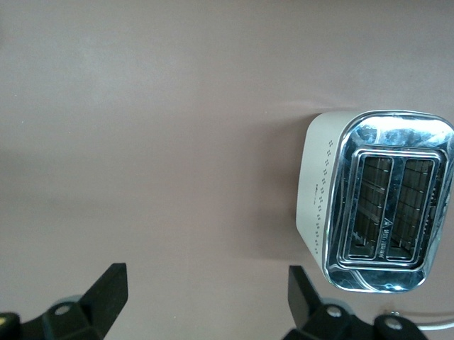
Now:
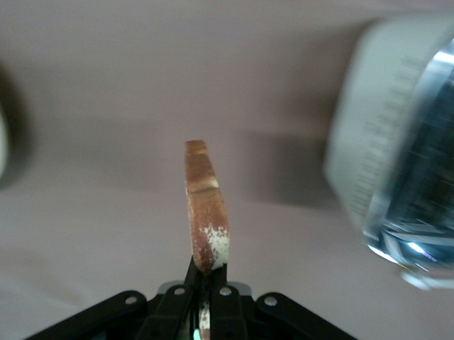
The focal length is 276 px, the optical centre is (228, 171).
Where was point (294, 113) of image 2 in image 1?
[267, 182]
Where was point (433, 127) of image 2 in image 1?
[350, 184]
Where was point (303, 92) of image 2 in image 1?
[272, 166]
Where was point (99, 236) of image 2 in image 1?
hidden
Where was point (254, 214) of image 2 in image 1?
[243, 271]
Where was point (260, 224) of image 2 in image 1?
[250, 280]
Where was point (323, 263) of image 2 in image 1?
hidden
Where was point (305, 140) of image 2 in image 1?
[278, 203]
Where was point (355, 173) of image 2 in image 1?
[315, 224]
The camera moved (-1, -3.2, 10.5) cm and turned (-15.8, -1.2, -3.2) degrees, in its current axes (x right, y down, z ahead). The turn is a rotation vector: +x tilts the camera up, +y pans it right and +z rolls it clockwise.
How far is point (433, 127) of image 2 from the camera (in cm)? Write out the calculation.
Same point in image 1: (350, 184)
Lens distortion: small
With the camera's turn undone = (350, 184) rotated by (15.8, 1.2, 3.2) degrees = (361, 114)
Parallax in x = 361 - 433 = -72 px
Pixels from centre = 361 - 228 = 133 px
Depth = (focal length · move right - pixels from centre · move ahead) / parallax = (276 · (-1) - 133 · 10.5) / (-72) = (-276 - 1396.5) / (-72) = -1672.5 / (-72) = 23.2 cm
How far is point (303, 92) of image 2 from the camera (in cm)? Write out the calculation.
Same point in image 1: (272, 166)
Lens distortion: small
With the camera's turn undone = (272, 166) rotated by (15.8, 1.2, 3.2) degrees = (282, 90)
Parallax in x = 282 - 303 = -21 px
Pixels from centre = 282 - 228 = 54 px
Depth = (focal length · move right - pixels from centre · move ahead) / parallax = (276 · (-1) - 54 · 10.5) / (-21) = (-276 - 567) / (-21) = -843 / (-21) = 40.1 cm
